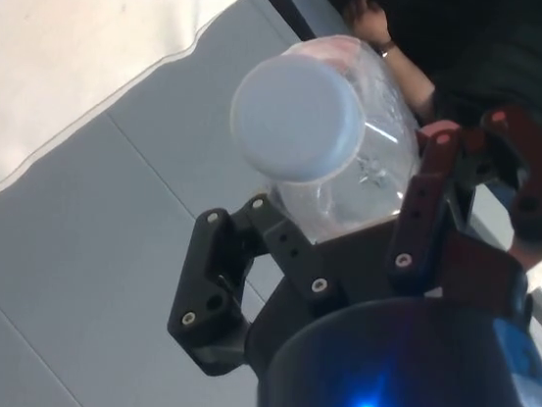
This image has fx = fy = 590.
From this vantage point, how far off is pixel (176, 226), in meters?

1.125 m

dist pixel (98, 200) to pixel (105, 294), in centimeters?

17.8 cm

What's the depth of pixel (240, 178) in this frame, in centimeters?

114.0 cm

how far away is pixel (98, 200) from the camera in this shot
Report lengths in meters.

1.134 m

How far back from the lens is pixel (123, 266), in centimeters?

111.2 cm

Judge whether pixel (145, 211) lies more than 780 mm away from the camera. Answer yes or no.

yes

